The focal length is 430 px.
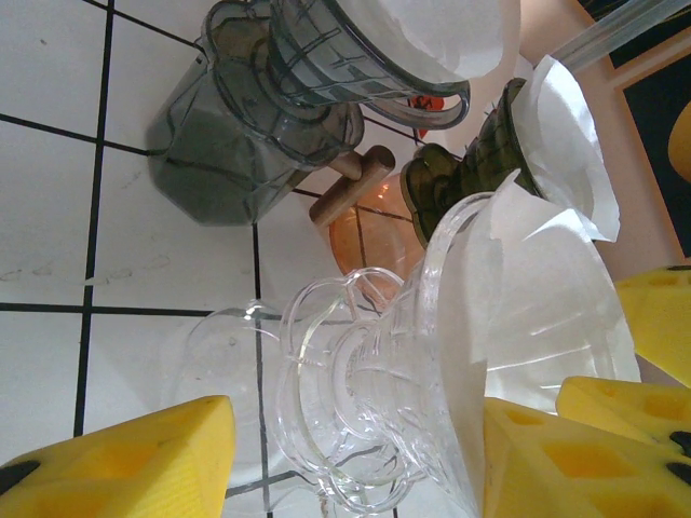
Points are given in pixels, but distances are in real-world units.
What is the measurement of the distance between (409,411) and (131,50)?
0.960ft

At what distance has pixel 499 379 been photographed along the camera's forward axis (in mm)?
161

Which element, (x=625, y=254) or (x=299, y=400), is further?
(x=625, y=254)

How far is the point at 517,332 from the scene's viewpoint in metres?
0.161

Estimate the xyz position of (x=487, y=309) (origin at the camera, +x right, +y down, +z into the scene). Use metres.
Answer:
(0.030, 0.010, 0.088)

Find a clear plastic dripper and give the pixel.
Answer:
(367, 366)

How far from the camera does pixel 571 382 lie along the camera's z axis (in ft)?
0.445

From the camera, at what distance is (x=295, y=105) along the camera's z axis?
0.213 metres

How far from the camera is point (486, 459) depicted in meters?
0.082

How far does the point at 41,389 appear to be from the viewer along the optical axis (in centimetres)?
19.8

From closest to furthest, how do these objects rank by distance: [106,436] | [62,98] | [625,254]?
[106,436] < [62,98] < [625,254]

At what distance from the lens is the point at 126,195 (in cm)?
24.9

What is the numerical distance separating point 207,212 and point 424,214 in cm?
13.6

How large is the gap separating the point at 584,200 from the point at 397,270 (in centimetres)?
15.8

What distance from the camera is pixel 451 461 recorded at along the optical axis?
0.278 feet

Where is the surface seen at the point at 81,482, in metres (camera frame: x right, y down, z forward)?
(-0.037, 0.031, 0.059)

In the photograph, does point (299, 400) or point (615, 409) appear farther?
point (299, 400)

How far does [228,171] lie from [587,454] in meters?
0.206
